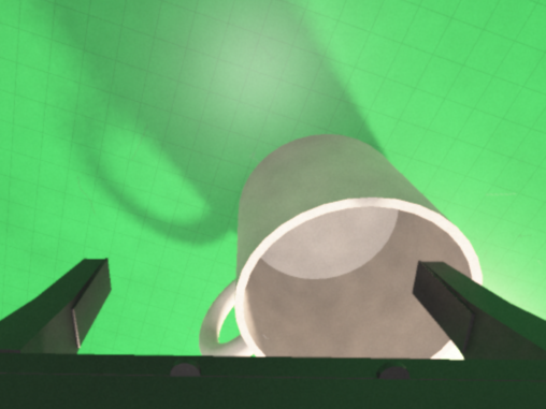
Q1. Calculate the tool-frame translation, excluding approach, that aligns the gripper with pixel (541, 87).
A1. Translate 5.1 in right and 2.1 in up.

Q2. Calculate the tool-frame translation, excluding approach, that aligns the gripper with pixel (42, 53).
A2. Translate 3.8 in left and 2.6 in up.

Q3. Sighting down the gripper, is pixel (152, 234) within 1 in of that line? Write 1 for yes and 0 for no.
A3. 0

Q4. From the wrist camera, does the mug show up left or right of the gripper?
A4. Right.

